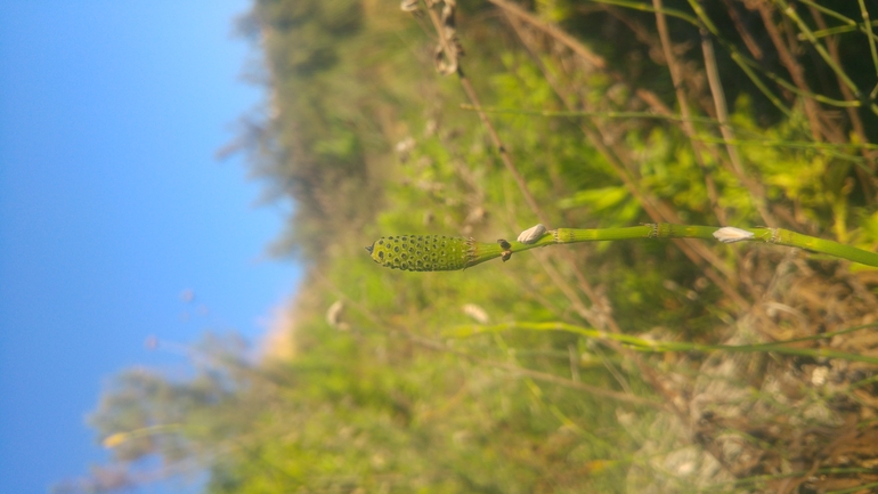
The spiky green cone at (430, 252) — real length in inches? I make the spiky green cone at (430, 252) about 0.9 inches.
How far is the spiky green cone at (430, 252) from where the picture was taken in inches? Depth: 4.9 inches.
